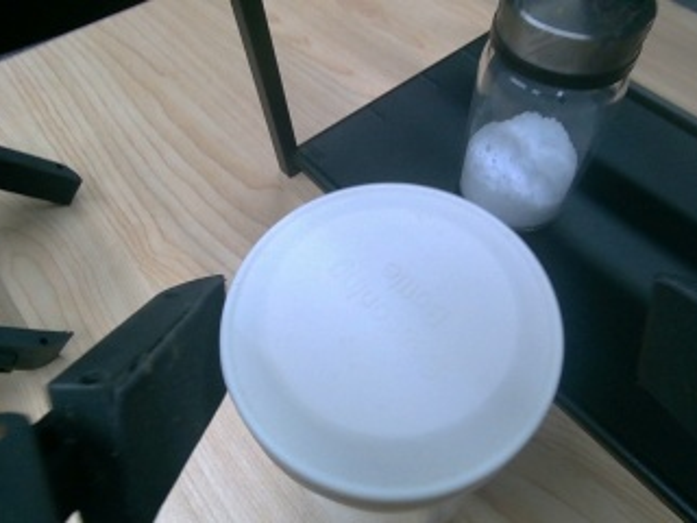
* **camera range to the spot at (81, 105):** 12.8 in
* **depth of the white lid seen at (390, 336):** 3.6 in
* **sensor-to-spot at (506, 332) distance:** 3.5 in
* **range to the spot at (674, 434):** 7.2 in
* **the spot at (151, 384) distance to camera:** 2.6 in
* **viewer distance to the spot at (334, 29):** 14.1 in
